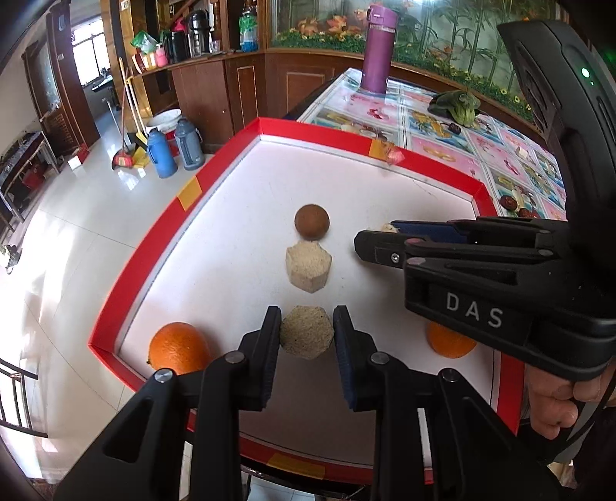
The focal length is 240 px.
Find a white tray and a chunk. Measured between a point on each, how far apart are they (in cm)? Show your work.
White tray: at (385, 193), depth ≈ 20.6 cm
Chunk: at (306, 336), depth ≈ 10.6 cm
Difference in the image plane ≈ 12.0 cm
Depth difference = 20.6 − 10.6 = 10.0 cm
Total distance = √(difference in the image plane² + depth difference²) = √(12.0² + 10.0²) = 15.6 cm
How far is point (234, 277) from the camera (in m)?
0.149
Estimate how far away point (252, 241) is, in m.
0.165
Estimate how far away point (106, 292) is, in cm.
89.7
